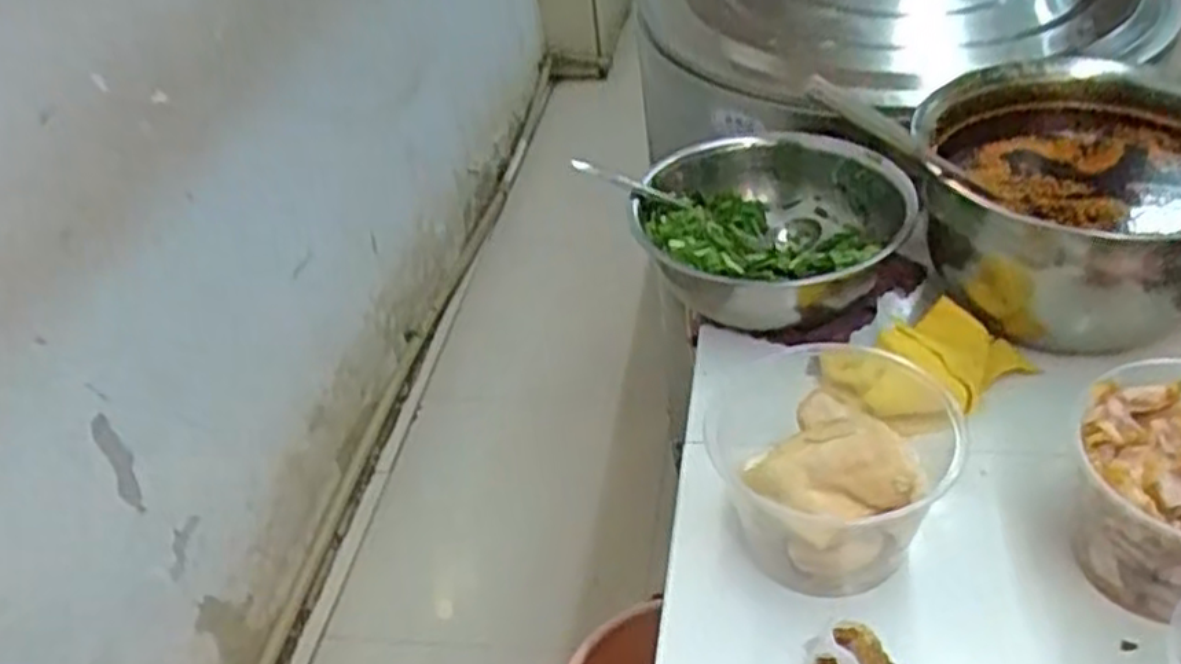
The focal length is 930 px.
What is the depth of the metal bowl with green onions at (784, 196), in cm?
89.3
